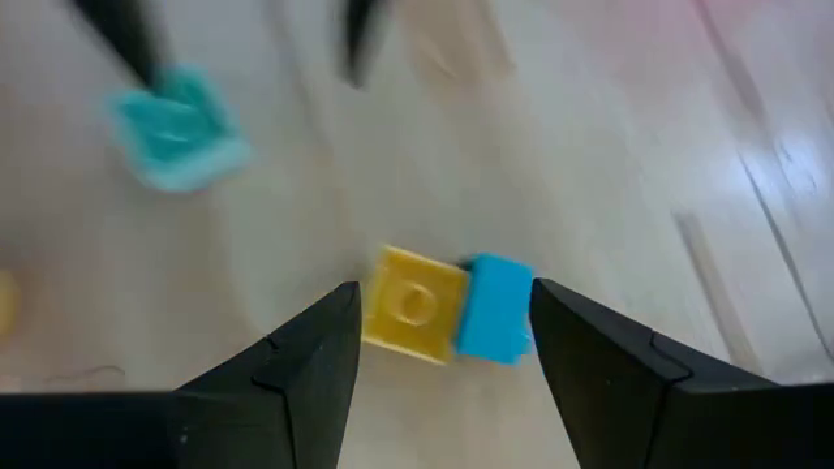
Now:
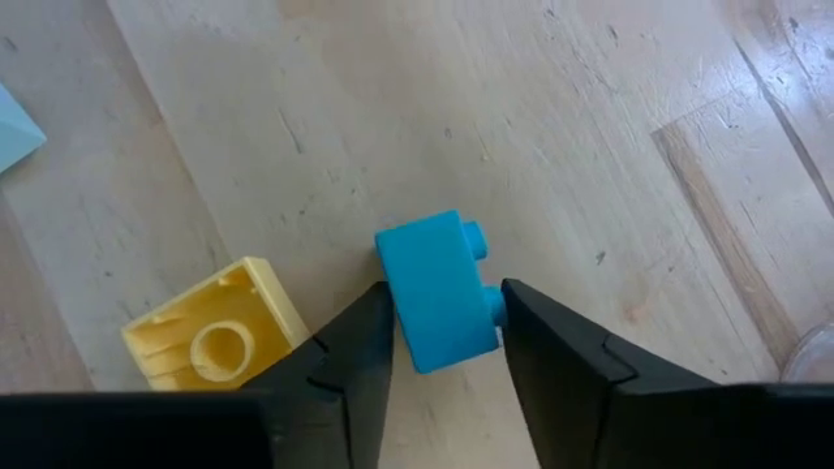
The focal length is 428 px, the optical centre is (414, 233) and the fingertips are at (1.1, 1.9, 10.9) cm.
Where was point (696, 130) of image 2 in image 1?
[708, 220]
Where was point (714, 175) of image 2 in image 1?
[719, 257]
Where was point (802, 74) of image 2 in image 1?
[786, 186]
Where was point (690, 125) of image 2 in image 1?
[703, 215]
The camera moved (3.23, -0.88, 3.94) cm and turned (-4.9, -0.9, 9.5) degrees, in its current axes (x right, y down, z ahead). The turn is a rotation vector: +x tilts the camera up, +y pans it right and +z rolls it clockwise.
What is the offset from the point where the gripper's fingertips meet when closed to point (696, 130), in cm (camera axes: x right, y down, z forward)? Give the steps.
Match in image 1: (708, 220)
Lens distortion: small
Corrected for the turn = (708, 220) rotated by (4.9, 0.9, -9.5) degrees = (712, 133)
Parallax in x = 712 − 696 = 16 px
Pixels from centre = 712 − 414 = 298 px
Depth = (focal length × move right − pixels from centre × move ahead) ÷ parallax = (428 × 3.23 − 298 × 3.94) ÷ 16 = (1382.44 − 1174.12) ÷ 16 = 208.32 ÷ 16 = 13.0 cm
Right of the camera ≈ 8.7 cm
Down from the camera ≈ -3.2 cm
From the fingertips = (right, down, depth) − fingertips = (8.7, -3.2, 13.0) − (1.1, 1.9, 10.9) = (7.6, -5.1, 2.1) cm
If I closed now, would that point be between the fingertips? no
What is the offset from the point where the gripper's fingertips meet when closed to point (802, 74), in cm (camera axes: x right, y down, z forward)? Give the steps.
Match in image 1: (786, 186)
Lens distortion: small, but there's too little parallax to triangulate reliably
Depth ≈ 14.2 cm
Right of the camera ≈ 13.1 cm
Down from the camera ≈ -5.3 cm
From the fingertips = (right, down, depth) − fingertips = (13.1, -5.3, 14.2) − (1.1, 1.9, 10.9) = (12.0, -7.2, 3.3) cm
If I closed now, would that point be between the fingertips? no
